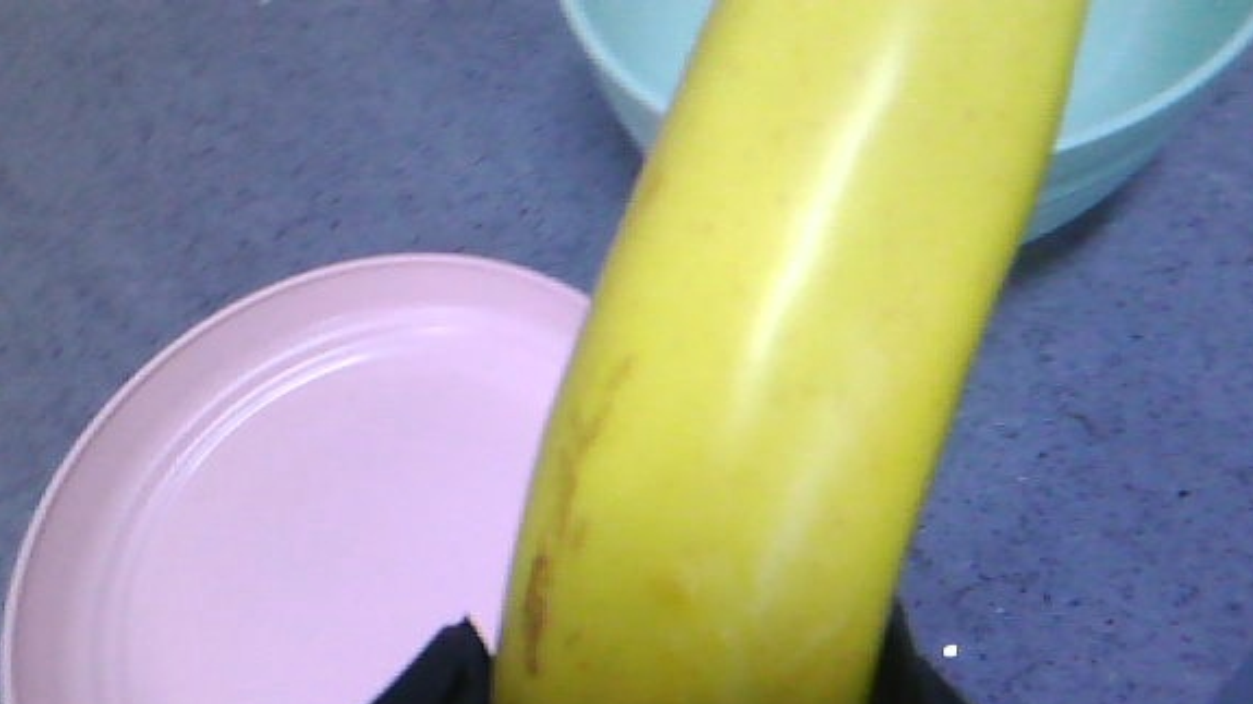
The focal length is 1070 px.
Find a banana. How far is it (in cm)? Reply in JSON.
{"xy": [813, 249], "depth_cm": 8.9}
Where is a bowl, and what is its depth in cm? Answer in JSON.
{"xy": [1153, 55], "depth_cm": 31.8}
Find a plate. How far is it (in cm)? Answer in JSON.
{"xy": [295, 495], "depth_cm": 33.2}
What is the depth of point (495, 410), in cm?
33.7
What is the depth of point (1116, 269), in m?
0.34
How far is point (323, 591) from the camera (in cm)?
31.7
